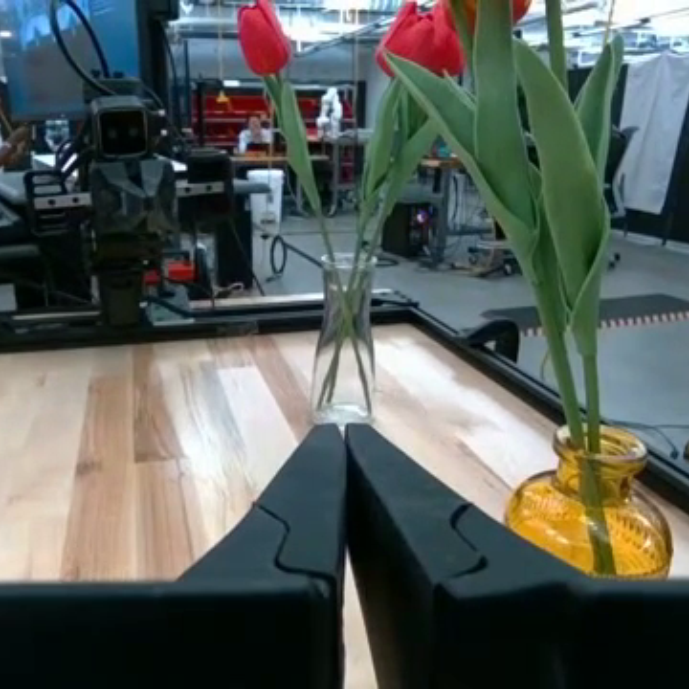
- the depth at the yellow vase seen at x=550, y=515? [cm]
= 25
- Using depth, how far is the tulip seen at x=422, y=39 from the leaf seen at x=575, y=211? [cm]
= 25
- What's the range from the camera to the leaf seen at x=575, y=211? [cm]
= 20
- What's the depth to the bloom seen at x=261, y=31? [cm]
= 44
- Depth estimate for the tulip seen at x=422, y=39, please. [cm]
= 40
